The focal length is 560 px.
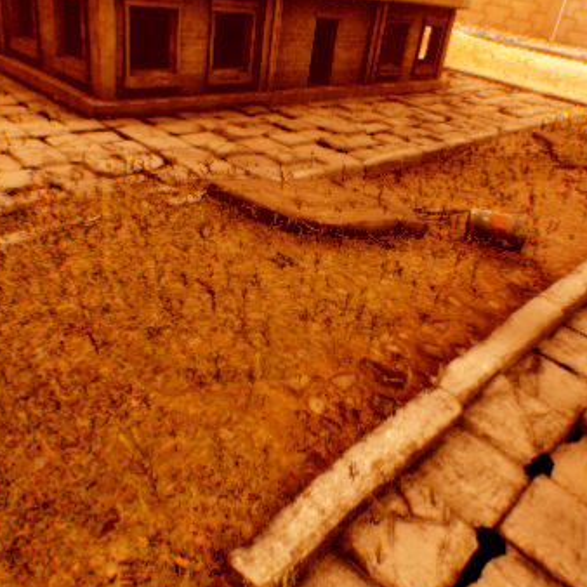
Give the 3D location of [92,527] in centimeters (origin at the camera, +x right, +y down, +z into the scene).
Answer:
(-126, 146, 362)

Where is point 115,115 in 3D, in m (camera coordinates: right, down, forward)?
(-4.08, -4.14, 12.80)

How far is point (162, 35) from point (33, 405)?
1695 cm

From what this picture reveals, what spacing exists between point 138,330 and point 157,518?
195 cm

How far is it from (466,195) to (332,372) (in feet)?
23.8

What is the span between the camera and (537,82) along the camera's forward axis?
27533 mm

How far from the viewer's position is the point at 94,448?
13.4ft

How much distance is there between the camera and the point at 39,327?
5.38 metres

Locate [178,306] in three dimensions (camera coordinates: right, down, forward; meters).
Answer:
(-1.11, 0.11, 5.46)

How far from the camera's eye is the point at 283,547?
138 inches

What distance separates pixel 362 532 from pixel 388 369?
1.68 m

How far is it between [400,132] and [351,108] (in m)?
2.50

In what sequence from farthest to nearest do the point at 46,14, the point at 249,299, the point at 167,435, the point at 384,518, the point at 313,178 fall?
the point at 46,14, the point at 313,178, the point at 249,299, the point at 167,435, the point at 384,518

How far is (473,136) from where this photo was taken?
1556cm

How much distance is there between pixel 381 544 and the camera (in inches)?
142

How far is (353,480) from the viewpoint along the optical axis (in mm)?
3907

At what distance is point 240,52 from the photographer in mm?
16111

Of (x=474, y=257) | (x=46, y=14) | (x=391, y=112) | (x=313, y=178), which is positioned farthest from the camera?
(x=391, y=112)

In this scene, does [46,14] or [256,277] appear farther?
[46,14]

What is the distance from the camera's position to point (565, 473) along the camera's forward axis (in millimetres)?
4543

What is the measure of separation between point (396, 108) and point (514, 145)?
4.10 metres

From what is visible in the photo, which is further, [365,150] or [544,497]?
[365,150]
